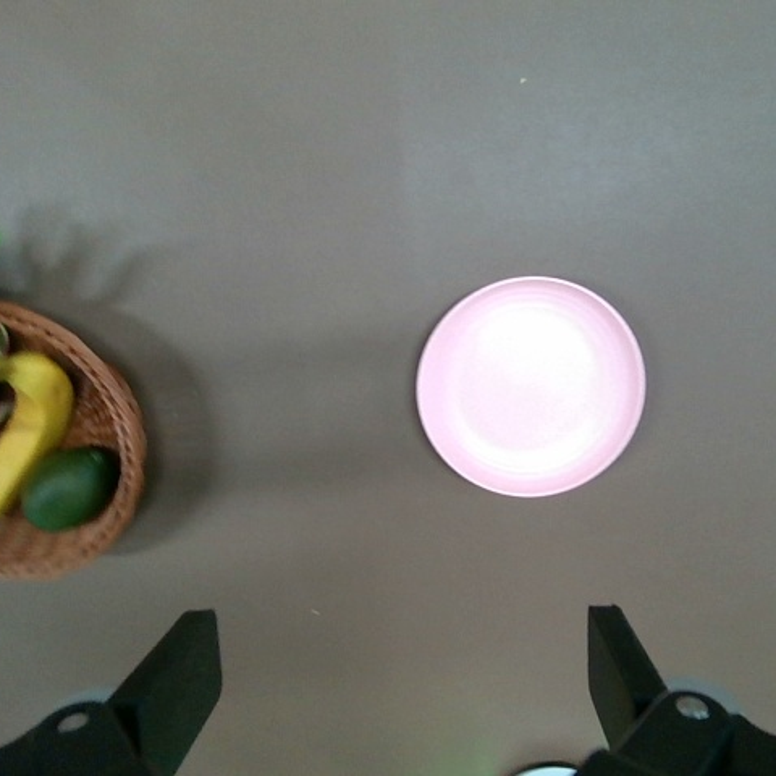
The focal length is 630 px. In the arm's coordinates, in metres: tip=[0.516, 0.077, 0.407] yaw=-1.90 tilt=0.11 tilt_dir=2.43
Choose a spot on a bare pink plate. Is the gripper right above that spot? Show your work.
Bare pink plate: at (532, 372)
Where the gripper would land: (445, 362)
Gap right in the picture ≈ 0.078 m
Gap up in the picture ≈ -0.011 m
Picture right, in the arm's axes = (cos(yaw), sin(yaw)) = (cos(-1.90), sin(-1.90)) = (-0.323, -0.946)
Picture up, in the arm's axes = (-sin(yaw), cos(yaw)) = (0.946, -0.323)
Move = gap right × picture right + gap up × picture up = 0.078 × (-0.323, -0.946) + (-0.011) × (0.946, -0.323) = (-0.036, -0.070) m
New position = tip + move = (0.516, 0.077) + (-0.036, -0.070) = (0.480, 0.007) m
Distance to move = √((-0.036)² + (-0.070)²) = 0.079 m
Lined up (within 0.02 m)? 0.079 ≥ 0.02, so no
